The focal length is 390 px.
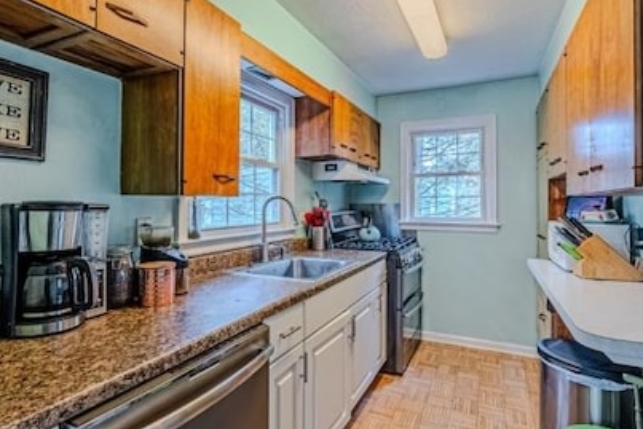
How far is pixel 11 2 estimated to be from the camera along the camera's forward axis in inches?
39.0

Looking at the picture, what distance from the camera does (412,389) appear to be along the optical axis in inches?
110

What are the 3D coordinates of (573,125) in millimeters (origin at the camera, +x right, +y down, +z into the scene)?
(1118, -397, 1680)

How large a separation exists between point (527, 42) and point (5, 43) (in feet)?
9.90

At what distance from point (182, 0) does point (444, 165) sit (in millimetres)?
2976

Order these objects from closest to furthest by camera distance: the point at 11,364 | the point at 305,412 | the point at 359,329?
the point at 11,364
the point at 305,412
the point at 359,329

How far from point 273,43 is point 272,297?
60.3 inches

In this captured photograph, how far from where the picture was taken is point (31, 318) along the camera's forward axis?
1103 mm

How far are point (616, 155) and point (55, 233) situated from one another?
167 centimetres

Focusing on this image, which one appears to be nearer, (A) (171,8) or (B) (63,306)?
(B) (63,306)

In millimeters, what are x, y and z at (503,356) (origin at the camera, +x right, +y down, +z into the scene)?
(1606, 1242, 3436)

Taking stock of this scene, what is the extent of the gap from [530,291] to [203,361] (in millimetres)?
3215

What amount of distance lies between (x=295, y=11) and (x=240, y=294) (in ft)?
5.93

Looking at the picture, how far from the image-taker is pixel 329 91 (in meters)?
2.91

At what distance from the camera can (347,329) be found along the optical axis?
2201 mm

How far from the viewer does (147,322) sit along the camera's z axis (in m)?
1.23

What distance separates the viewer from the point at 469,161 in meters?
3.73

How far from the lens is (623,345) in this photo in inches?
41.3

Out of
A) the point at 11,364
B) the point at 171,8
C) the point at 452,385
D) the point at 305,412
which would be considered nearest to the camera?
the point at 11,364

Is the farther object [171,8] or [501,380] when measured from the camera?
[501,380]

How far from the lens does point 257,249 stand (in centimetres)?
241

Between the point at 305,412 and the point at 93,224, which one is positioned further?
the point at 305,412

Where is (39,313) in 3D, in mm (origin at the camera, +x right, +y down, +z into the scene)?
(-777, 271, 1111)
